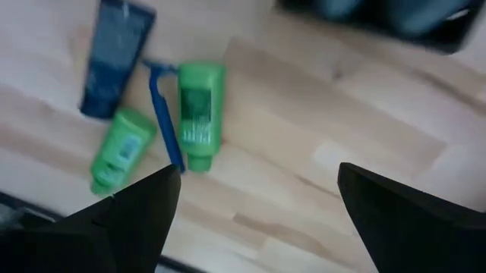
Which is closest to the gripper fingers — the dark flat tube @ (115, 61) or the blue razor @ (163, 121)? Answer: The blue razor
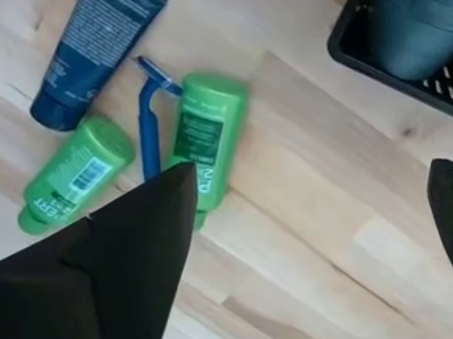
Which is closest to the gripper fingers — the blue-headed razor @ (151, 114) or the dark basket @ (353, 42)? Answer: The dark basket
